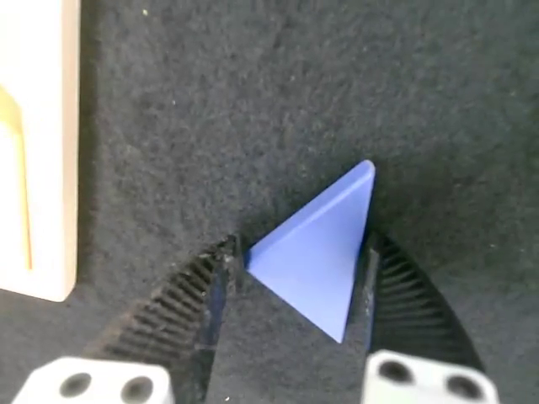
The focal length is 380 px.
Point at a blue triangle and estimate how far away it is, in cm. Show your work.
Pixel: (306, 260)
Endpoints: (269, 234), (358, 252)
Size in pixels = sqrt((358 - 269)^2 + (252 - 234)^2) = 91 px
True size ≈ 2.8 cm
Depth = focal length * true size / size in pixels = 380 * 2.8 / 91 = 11.7 cm
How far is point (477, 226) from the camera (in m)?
0.115
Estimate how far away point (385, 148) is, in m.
0.105
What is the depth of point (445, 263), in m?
0.123
